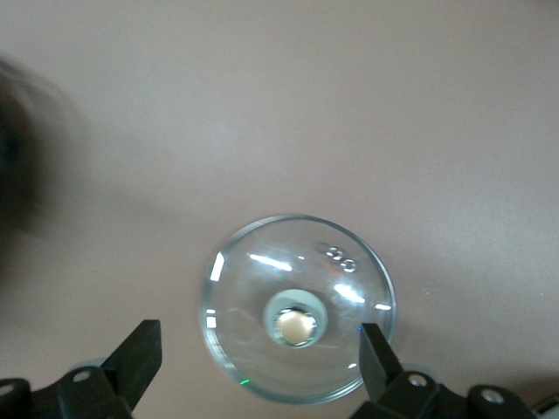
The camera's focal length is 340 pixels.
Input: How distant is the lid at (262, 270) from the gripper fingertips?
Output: approx. 26.1 centimeters
